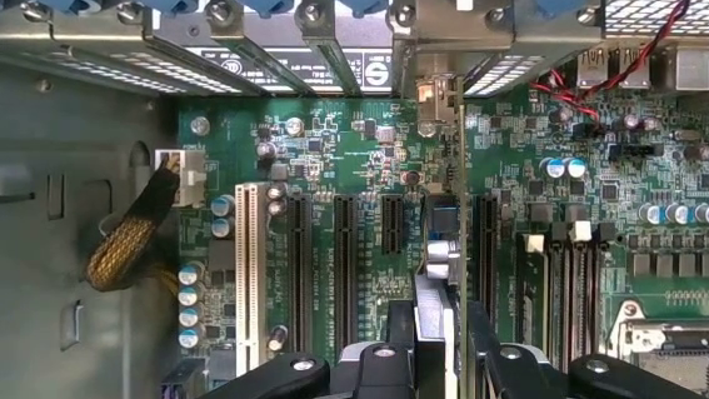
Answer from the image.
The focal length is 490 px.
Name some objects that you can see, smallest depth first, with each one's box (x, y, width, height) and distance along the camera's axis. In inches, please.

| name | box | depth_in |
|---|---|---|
| white expansion slot | [235, 183, 31, 193] | 8.1 |
| silver capacitor | [266, 181, 22, 19] | 8.2 |
| silver capacitor | [256, 141, 22, 19] | 8.2 |
| black expansion slot | [334, 195, 25, 158] | 8.3 |
| black expansion slot | [473, 195, 25, 131] | 8.3 |
| silver capacitor | [638, 204, 23, 21] | 8.4 |
| silver capacitor | [665, 203, 24, 22] | 8.4 |
| black expansion slot | [381, 194, 23, 60] | 8.4 |
| black expansion slot | [286, 194, 28, 159] | 8.4 |

